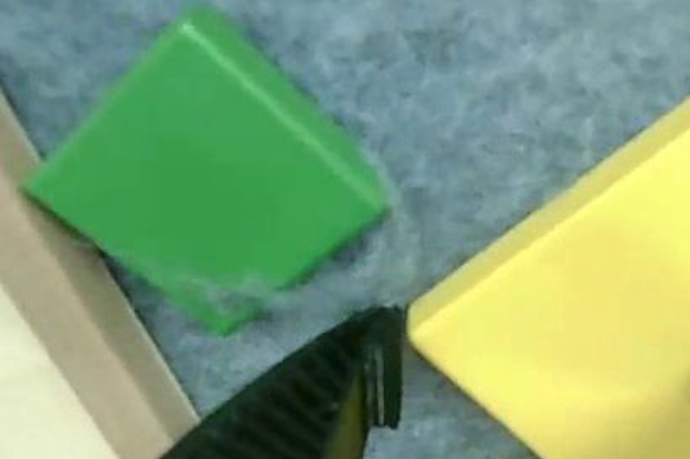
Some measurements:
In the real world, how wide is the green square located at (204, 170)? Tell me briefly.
Close to 34 mm.

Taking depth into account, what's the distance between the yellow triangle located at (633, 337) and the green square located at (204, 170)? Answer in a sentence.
That's roughly 64 mm.

